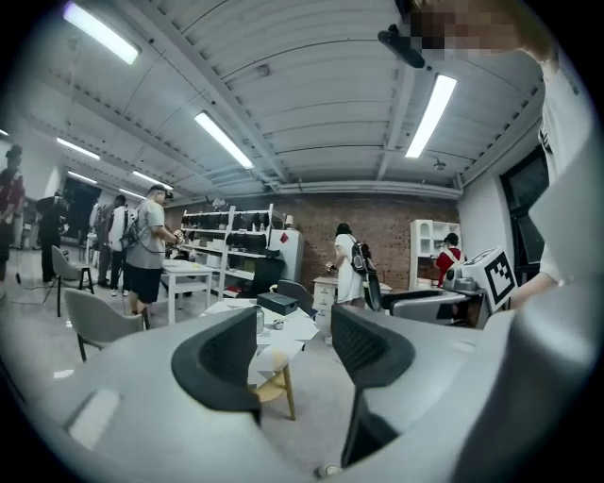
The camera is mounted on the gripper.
closer one? the black box at pixel column 276, row 303 / the point at column 250, row 162
It looks like the black box at pixel column 276, row 303 is nearer.
From the camera, how far is the point at column 174, row 199?
Close to 430 cm.
What is the distance between the camera and the point at column 191, row 259?
Approximately 291 cm.
